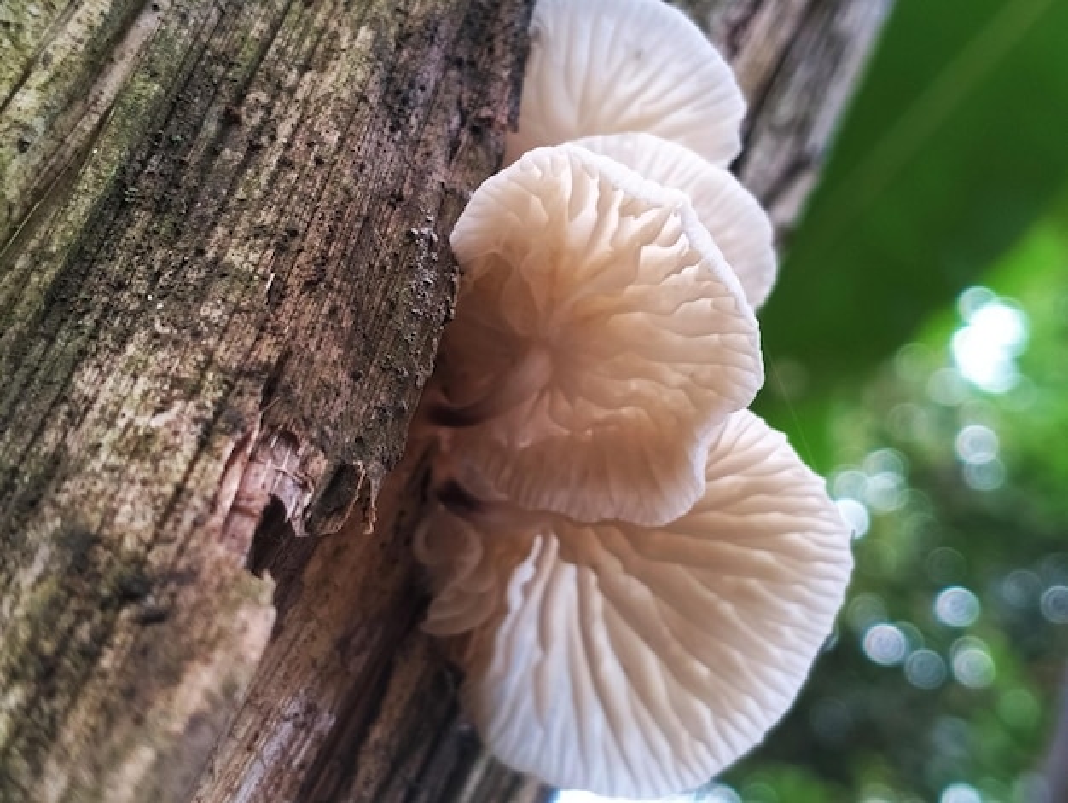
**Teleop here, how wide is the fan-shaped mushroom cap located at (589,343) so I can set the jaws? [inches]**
1.5 in.

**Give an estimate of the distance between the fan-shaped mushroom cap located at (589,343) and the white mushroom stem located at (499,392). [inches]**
0.4 in.

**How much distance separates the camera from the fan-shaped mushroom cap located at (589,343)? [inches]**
6.9 in.

